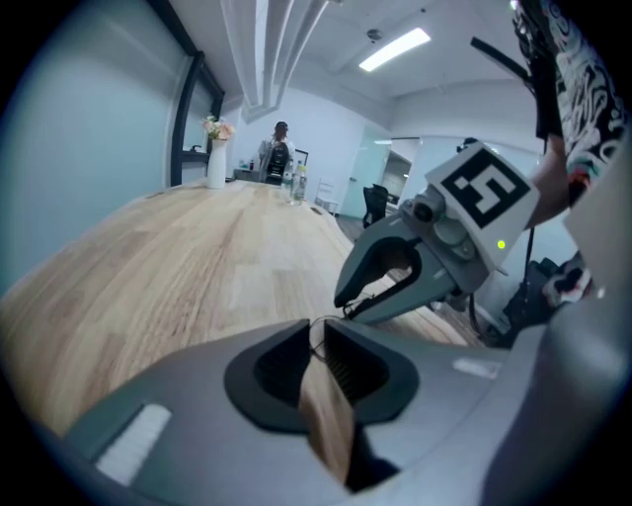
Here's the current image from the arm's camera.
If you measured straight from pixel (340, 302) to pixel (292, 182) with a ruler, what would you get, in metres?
0.614 m.
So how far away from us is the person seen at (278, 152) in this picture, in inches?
66.0 in.
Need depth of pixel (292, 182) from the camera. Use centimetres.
63.2 cm.
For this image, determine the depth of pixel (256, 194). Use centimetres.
69.0 cm.
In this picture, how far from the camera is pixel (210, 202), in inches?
17.5 in.
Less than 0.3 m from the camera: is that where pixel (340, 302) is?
Yes.
